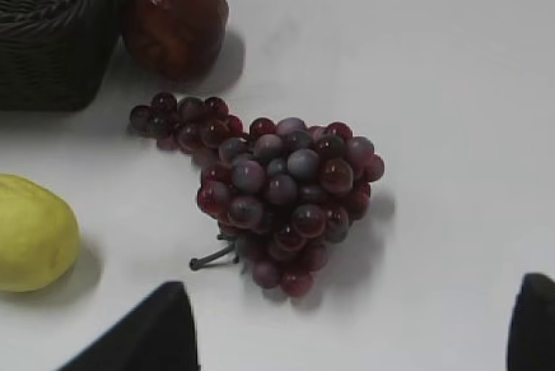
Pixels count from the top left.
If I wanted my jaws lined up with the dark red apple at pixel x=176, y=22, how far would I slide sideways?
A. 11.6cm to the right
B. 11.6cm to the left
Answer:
B
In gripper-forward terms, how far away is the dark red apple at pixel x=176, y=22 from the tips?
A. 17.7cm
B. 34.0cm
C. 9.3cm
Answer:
B
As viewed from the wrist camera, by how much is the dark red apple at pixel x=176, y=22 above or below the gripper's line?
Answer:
0.6cm up
